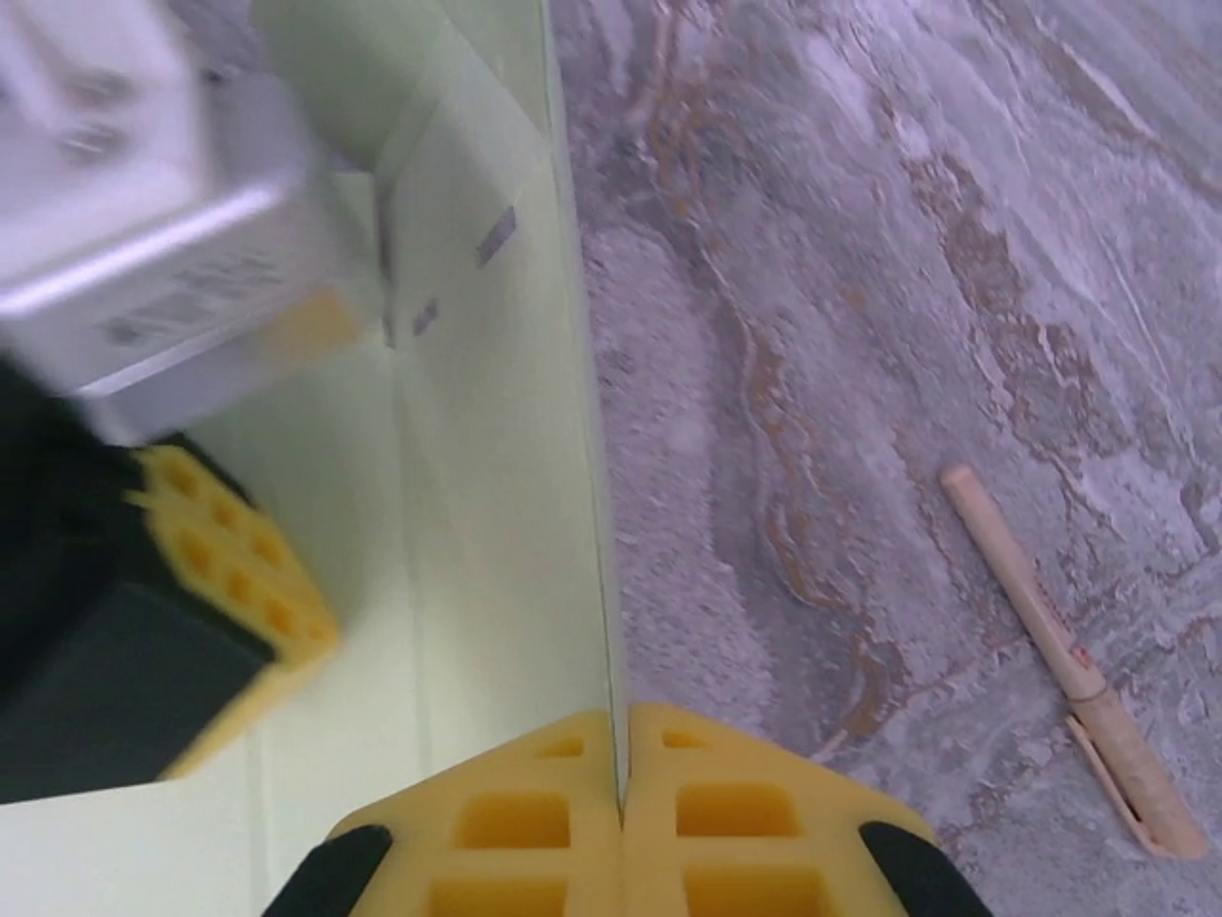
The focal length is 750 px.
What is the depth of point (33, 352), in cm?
8.4
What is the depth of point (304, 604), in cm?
15.8
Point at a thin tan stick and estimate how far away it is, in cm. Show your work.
Pixel: (1070, 660)
Endpoints: (943, 470), (1183, 859)
Size in pixels = √((1183 − 943)² + (859 − 470)²) = 457 px
Real size ≈ 14.1 cm
Depth = focal length × real size / size in pixels = 750 × 14.1 / 457 = 23.1 cm
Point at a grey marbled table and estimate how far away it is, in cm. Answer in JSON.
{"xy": [860, 287], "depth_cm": 23.9}
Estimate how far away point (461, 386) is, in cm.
14.6
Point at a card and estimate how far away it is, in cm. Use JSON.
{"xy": [487, 440], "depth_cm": 13.7}
